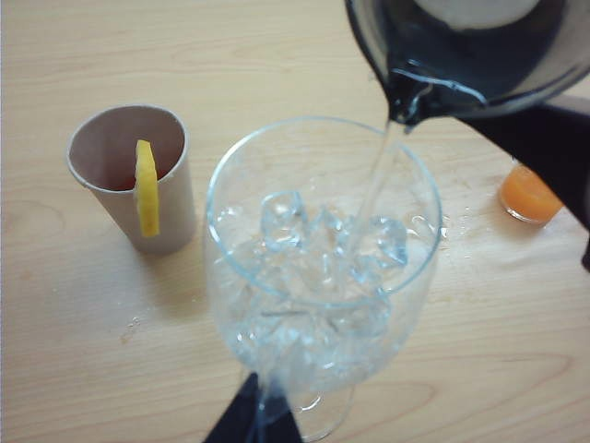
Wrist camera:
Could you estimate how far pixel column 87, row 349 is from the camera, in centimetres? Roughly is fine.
28 centimetres
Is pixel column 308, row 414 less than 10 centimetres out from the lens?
No
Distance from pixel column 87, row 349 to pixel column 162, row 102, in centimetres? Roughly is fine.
25 centimetres
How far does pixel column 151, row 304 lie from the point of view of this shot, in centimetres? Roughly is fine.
30 centimetres
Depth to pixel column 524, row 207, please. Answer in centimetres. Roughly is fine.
35 centimetres
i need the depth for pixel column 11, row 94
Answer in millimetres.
418 millimetres
